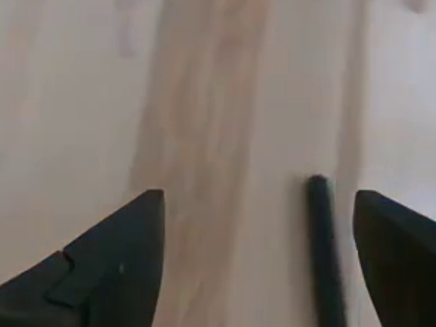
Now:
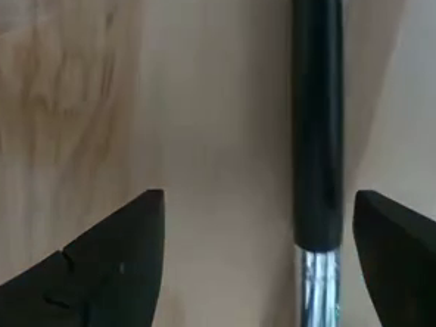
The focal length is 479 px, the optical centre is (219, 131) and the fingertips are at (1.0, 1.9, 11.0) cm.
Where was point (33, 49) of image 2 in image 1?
[186, 227]
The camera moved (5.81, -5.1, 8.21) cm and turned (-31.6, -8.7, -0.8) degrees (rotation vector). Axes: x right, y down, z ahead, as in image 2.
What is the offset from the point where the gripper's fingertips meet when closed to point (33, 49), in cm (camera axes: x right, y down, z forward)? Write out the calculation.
Same point in image 1: (186, 227)
Lens distortion: small
Without the rotation = (186, 227) rotated by (31.6, 8.7, 0.8) degrees = (262, -46)
Shift in x = 262 − 33 = 229 px
Pixels from centre = 262 − 219 = 43 px
Depth = (focal length × move right − pixels from centre × move ahead) / shift = (479 × 5.81 − 43 × 8.21) / 229 = (2782.99 − 353.03) / 229 = 2429.96 / 229 = 10.6 cm
Right of the camera = (x − centre x) × depth / focal length = (33 − 219) × 10.6 / 479 = -4.1 cm
Down from the camera = (y − centre y) × depth / focal length = (49 − 131) × 10.6 / 479 = -1.8 cm
Offset = (right, down, depth) − fingertips = (-4.1, -1.8, 10.6) − (1.0, 1.9, 11.0) = (-5.1, -3.7, -0.4) cm
Between the fingers? no
